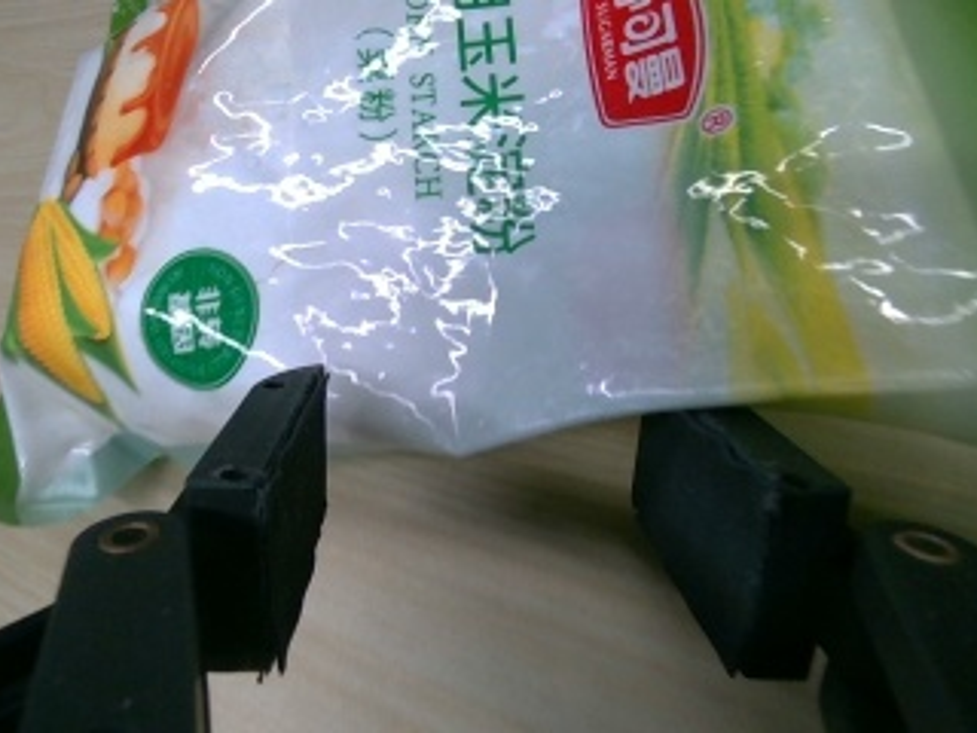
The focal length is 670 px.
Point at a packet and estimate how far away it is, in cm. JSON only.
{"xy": [572, 212], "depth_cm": 10.4}
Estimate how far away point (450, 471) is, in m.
0.131
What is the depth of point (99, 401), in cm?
13.5
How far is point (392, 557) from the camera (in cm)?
13.0
